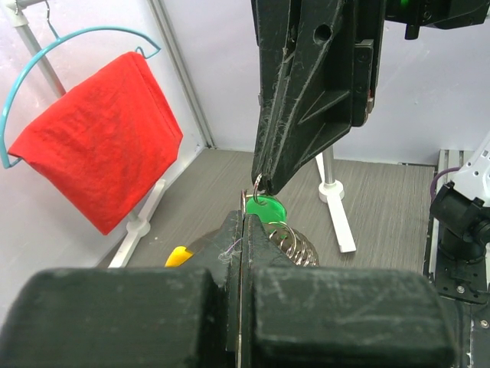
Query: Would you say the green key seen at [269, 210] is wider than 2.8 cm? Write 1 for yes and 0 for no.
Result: 0
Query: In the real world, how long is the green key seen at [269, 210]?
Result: ~2.0 cm
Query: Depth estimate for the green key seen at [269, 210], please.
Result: ~15.5 cm
